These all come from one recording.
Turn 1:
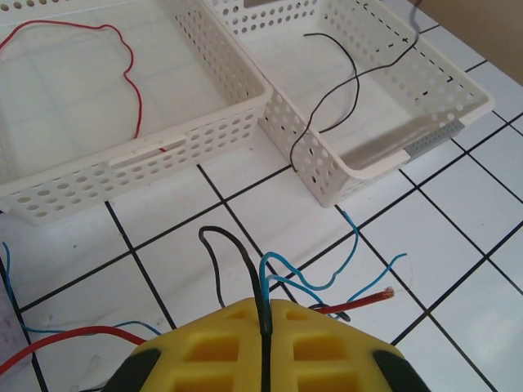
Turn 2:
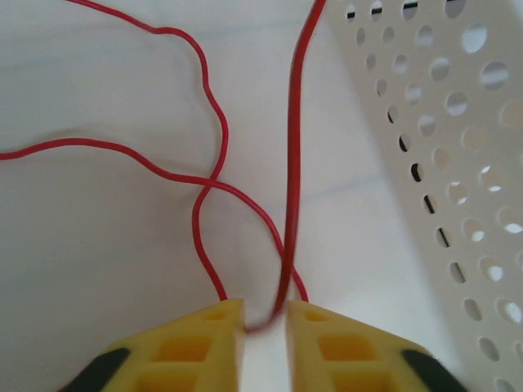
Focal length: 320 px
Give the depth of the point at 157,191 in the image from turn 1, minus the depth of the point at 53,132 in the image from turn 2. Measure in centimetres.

19.0 centimetres

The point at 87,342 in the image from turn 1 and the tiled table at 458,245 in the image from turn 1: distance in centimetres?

Around 36.6 centimetres

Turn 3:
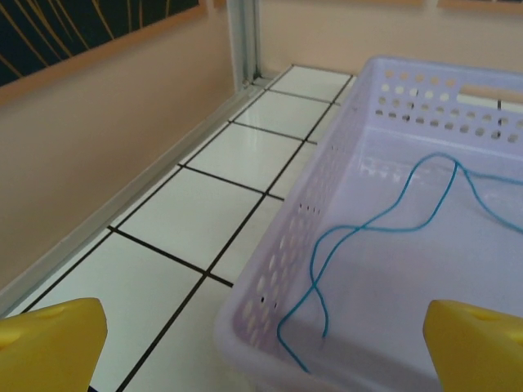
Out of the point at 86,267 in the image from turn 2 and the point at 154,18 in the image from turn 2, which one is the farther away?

The point at 154,18 in the image from turn 2

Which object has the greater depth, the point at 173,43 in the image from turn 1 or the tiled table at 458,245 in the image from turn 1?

The point at 173,43 in the image from turn 1

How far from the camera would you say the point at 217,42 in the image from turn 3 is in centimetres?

Around 48.2 centimetres

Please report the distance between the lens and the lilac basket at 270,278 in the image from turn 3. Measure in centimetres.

Around 17.5 centimetres

